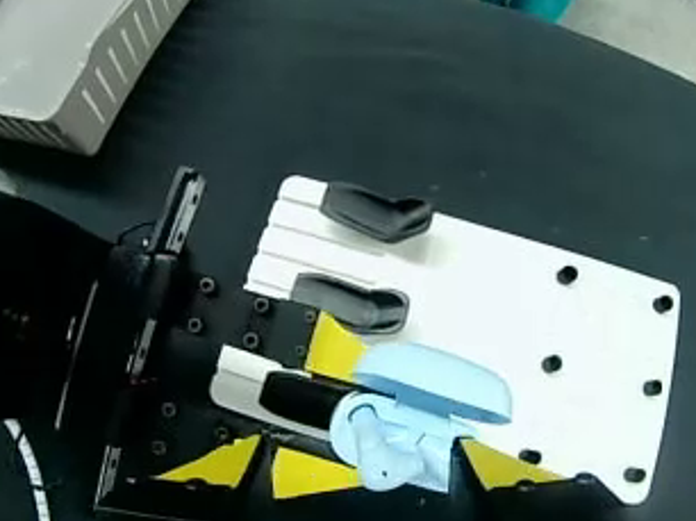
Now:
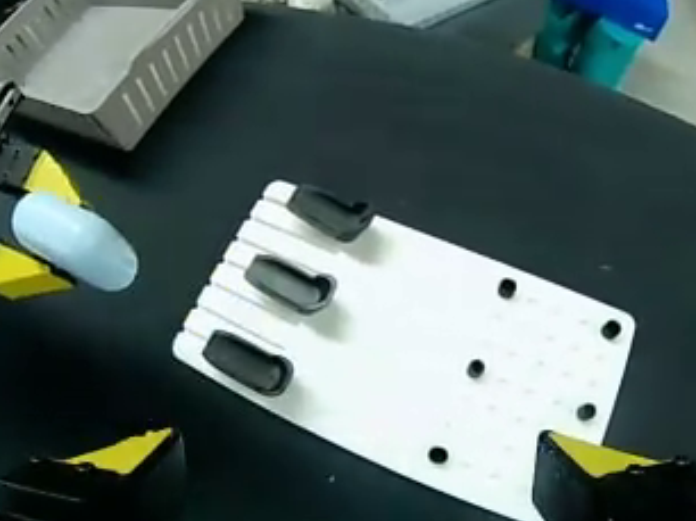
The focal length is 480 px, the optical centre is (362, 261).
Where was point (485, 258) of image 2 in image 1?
[538, 244]
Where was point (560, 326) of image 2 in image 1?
[618, 307]
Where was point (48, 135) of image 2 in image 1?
out of view
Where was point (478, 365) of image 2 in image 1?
[555, 359]
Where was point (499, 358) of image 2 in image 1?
[570, 349]
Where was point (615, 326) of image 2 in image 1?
[666, 300]
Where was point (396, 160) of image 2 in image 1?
[422, 140]
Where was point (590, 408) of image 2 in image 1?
[656, 384]
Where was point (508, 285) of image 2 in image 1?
[568, 272]
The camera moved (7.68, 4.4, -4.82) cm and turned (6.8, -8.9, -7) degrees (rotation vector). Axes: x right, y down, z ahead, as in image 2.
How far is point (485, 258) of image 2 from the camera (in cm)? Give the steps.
In image 1: (538, 244)
Lens distortion: too large to triangulate
Depth by eye ≈ 33.4 cm
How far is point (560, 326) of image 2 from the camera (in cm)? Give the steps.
In image 1: (618, 307)
Lens distortion: too large to triangulate
Depth by eye ≈ 30.8 cm
